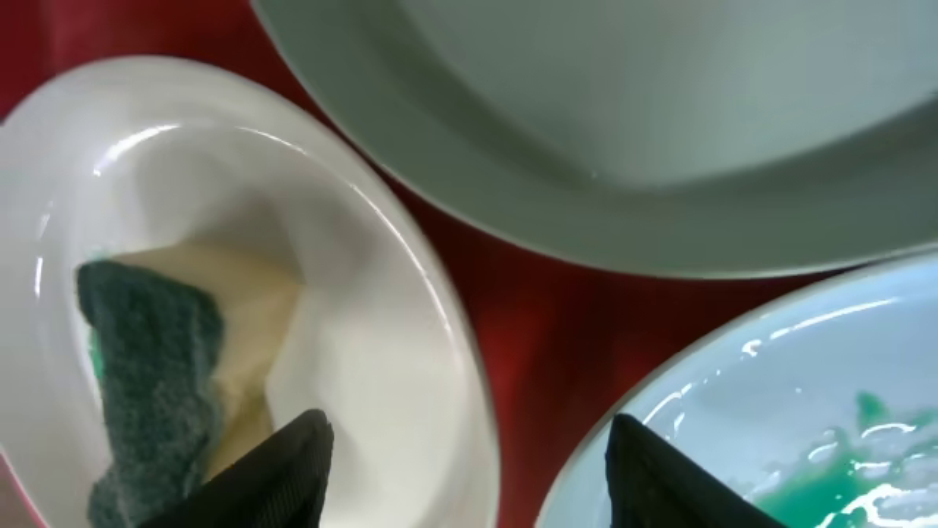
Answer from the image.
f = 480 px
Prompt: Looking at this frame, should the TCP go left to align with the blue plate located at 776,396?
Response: no

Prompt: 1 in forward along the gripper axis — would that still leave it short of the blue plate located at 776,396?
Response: no

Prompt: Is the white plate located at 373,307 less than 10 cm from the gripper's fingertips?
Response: yes

